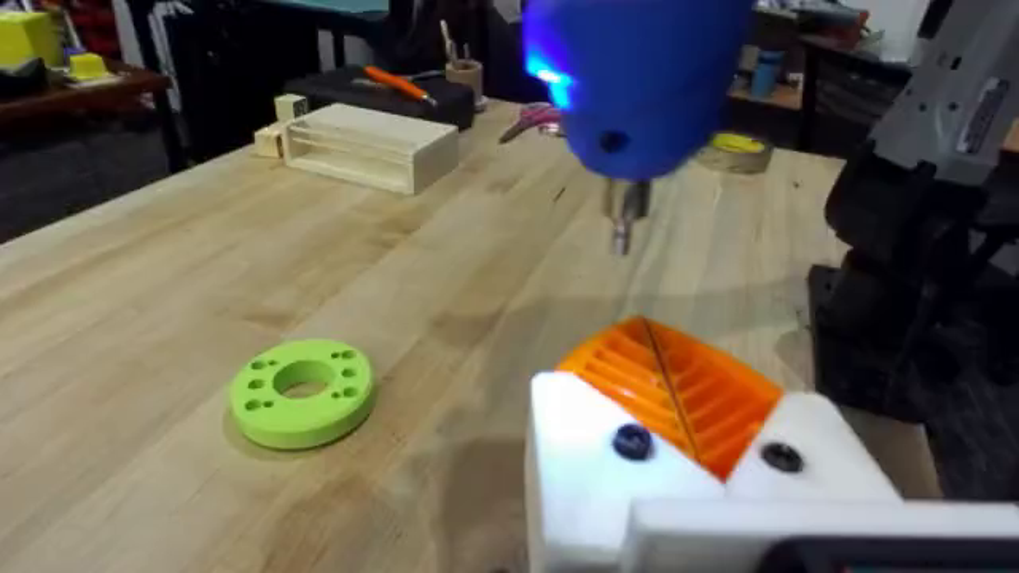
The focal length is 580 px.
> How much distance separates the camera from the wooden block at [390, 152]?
66.6 centimetres
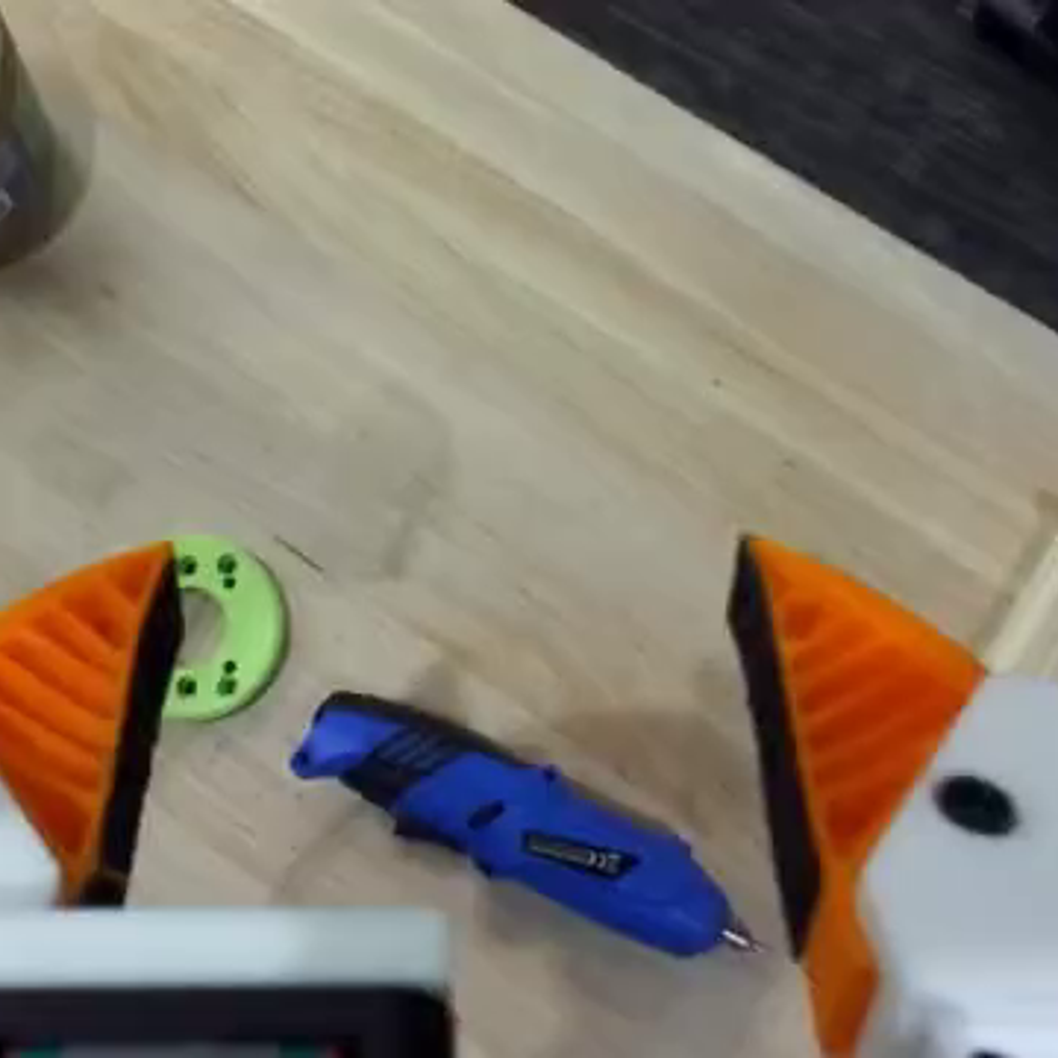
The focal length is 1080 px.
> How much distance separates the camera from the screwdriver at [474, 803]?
47.2 centimetres
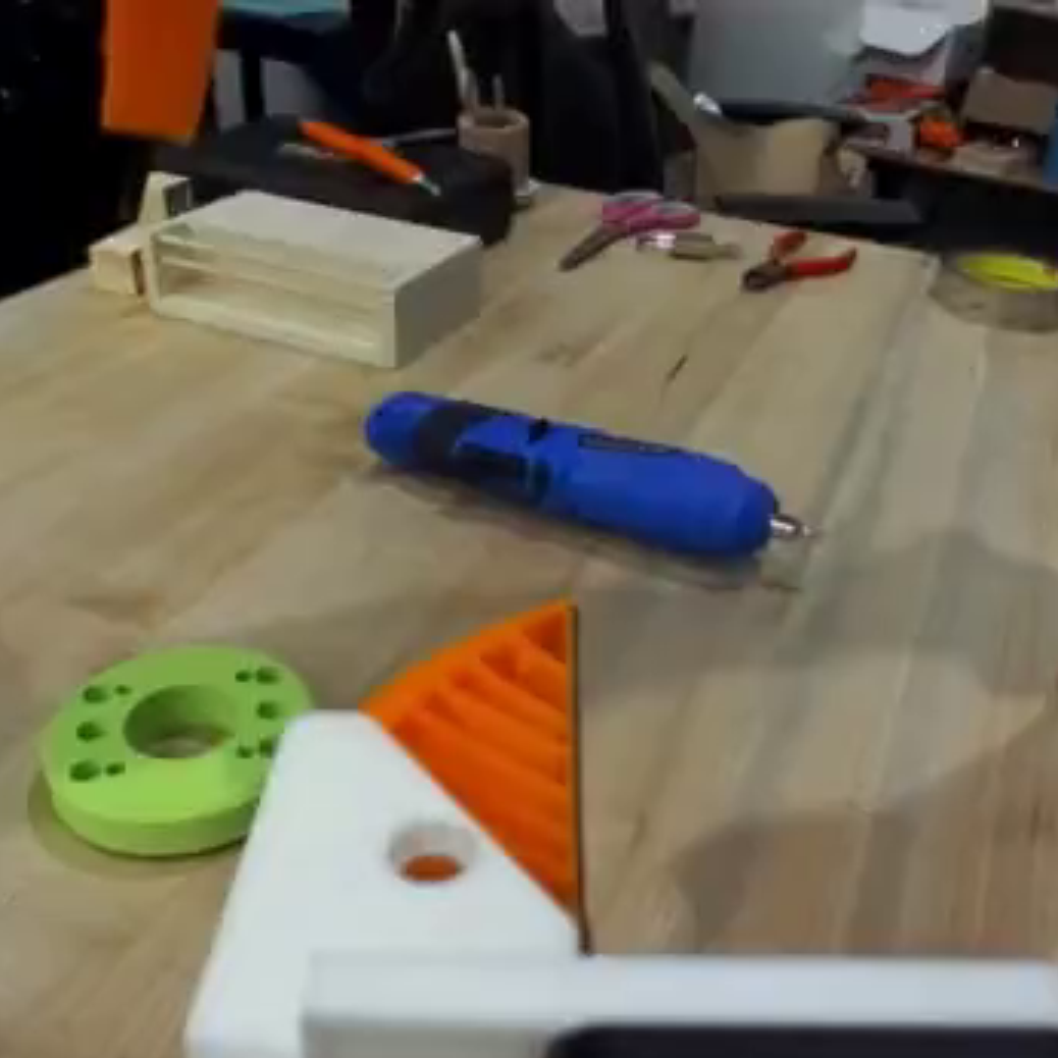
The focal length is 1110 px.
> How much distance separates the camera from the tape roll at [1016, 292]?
78.3 centimetres
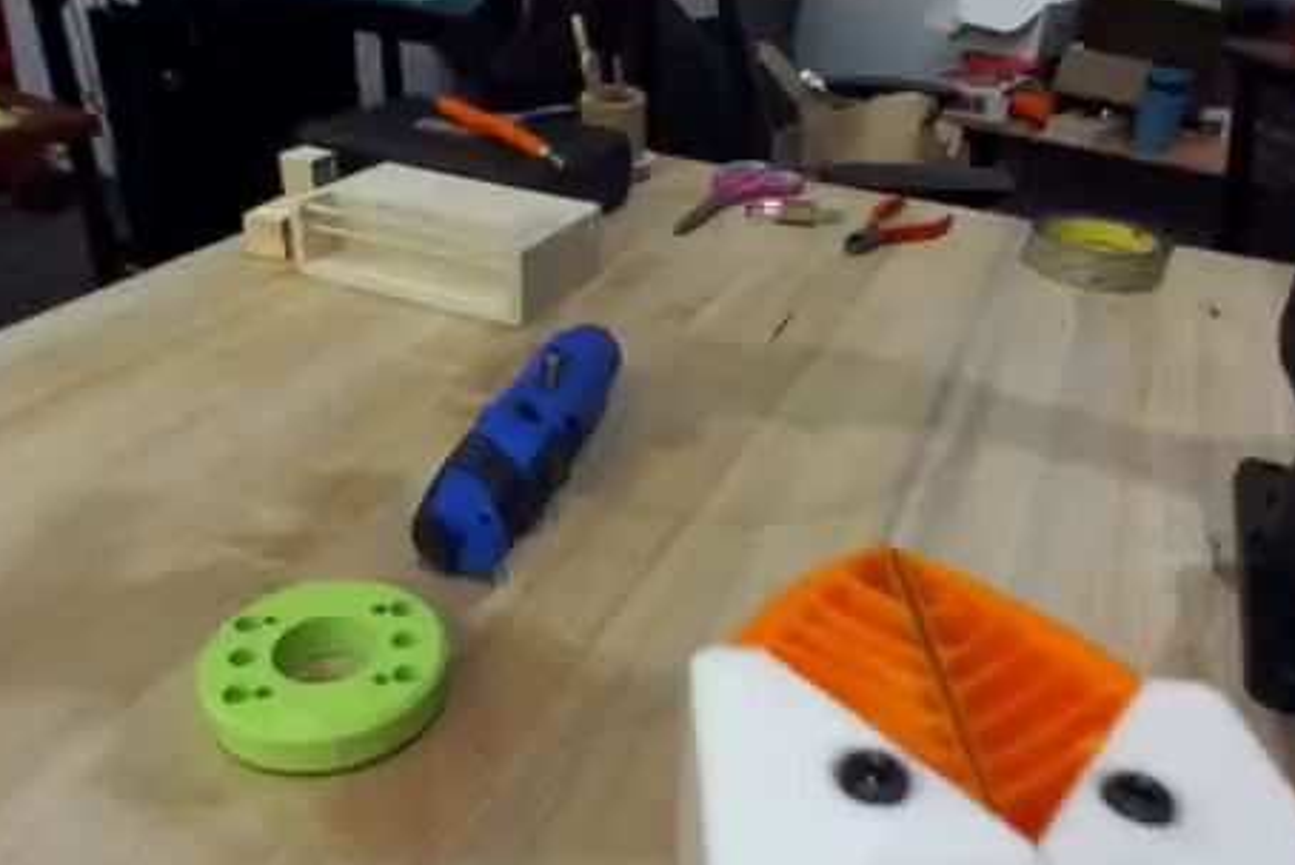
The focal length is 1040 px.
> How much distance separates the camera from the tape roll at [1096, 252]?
77.4 centimetres
